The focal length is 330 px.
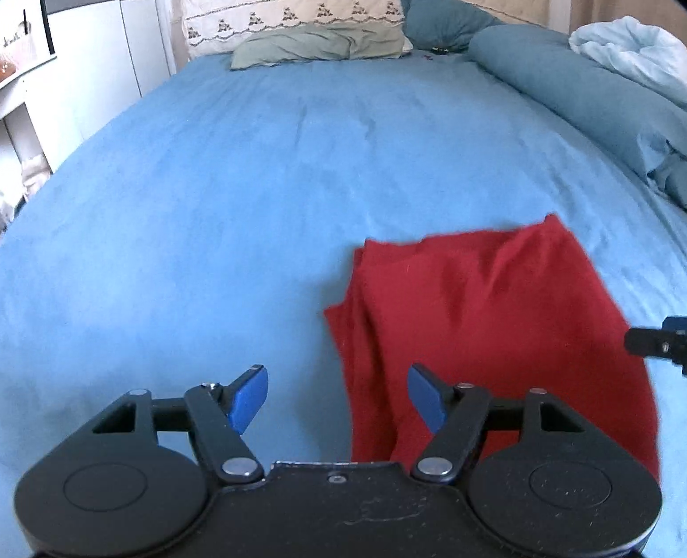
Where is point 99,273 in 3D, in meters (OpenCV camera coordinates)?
(-0.258, -0.010, 0.281)

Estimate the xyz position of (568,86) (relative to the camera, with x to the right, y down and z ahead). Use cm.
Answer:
(51.2, -44.9, 52.5)

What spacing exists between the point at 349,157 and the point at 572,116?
559 mm

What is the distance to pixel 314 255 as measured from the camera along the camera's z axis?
285 mm

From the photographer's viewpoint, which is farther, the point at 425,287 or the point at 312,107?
the point at 312,107

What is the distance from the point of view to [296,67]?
89.0 centimetres

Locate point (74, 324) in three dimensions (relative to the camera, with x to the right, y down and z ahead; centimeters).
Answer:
(-25.8, 3.9, 23.8)

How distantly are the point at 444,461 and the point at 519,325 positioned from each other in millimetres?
178

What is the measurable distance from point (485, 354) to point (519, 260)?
9.9 cm

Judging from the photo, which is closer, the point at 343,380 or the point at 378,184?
the point at 343,380

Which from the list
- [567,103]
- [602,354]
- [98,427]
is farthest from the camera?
[567,103]

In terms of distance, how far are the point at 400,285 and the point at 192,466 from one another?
19.1 cm

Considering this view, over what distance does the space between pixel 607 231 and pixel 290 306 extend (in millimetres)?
383

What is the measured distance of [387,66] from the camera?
0.849m

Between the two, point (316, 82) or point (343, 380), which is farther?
point (316, 82)

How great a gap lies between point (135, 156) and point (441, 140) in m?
0.511

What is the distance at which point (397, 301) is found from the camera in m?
0.220

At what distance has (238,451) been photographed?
0.064 m

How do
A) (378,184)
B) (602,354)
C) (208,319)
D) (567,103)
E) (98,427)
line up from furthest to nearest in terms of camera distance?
(567,103) > (378,184) > (208,319) > (602,354) > (98,427)

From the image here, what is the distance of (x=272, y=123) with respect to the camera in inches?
20.40

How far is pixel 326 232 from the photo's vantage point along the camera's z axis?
1.005 ft

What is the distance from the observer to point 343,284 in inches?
10.35

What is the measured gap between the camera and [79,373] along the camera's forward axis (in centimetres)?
20.3
